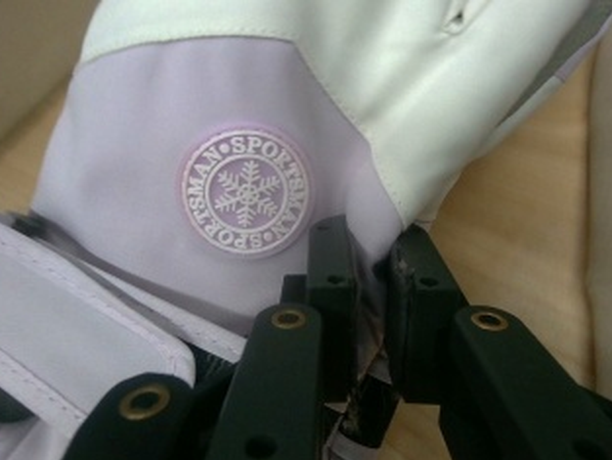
Given the location of the snowflake badge at pixel x=245, y=188, what camera-frame translation (left/right, up/down, forward/back) would bring the glove at pixel x=268, y=114 to it? Report lengths in millimeters. Use signs: + is right and up and forward.
=> -5, -15, 3
With fingers that open to 57 millimetres, is the snowflake badge narrow enough for the gripper to close around it?
=> yes
